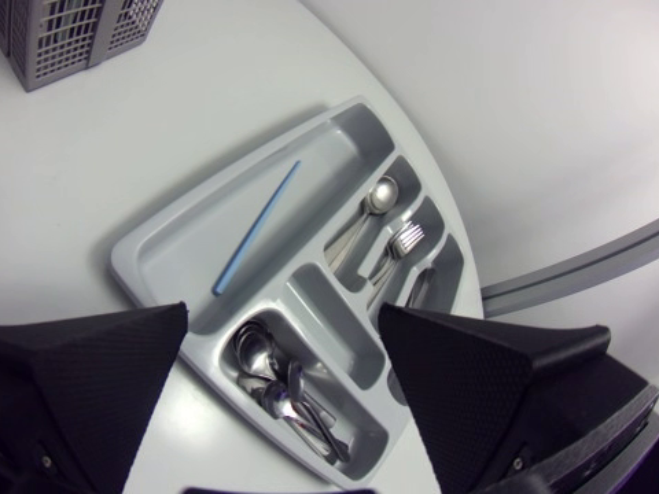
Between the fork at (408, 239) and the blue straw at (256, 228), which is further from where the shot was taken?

fork

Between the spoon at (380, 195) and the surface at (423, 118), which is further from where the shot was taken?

surface at (423, 118)

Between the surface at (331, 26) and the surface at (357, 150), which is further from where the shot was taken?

surface at (331, 26)

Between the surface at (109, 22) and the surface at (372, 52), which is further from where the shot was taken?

surface at (372, 52)

